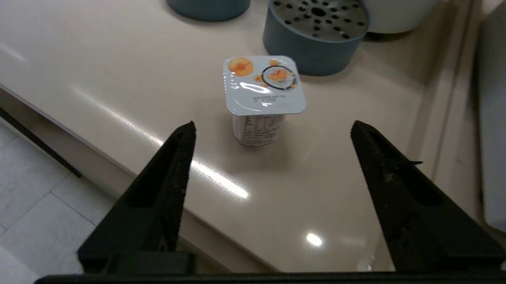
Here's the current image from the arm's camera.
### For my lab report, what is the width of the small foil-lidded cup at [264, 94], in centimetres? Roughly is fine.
6 centimetres

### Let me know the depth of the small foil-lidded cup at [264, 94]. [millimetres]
216 millimetres

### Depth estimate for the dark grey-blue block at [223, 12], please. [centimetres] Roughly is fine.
34 centimetres

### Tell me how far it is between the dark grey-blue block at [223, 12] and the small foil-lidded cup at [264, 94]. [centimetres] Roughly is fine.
18 centimetres

